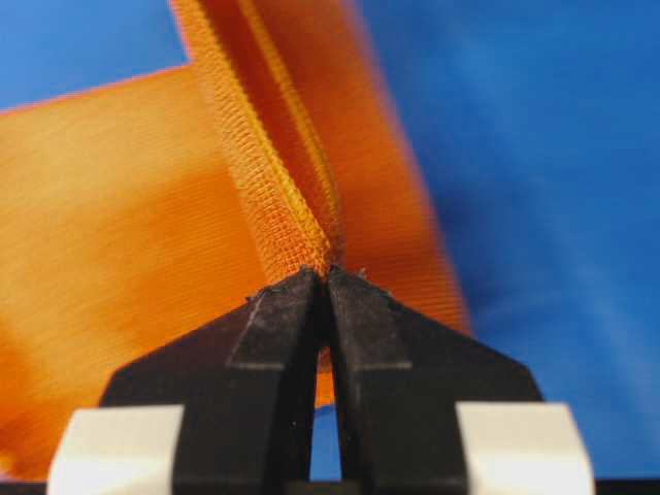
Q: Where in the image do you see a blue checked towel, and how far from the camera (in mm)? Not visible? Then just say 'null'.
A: null
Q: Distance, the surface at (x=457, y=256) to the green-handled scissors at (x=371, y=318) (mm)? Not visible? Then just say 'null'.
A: null
Q: Where in the image can you see an orange towel? Not visible? Then just say 'null'.
A: (x=114, y=217)
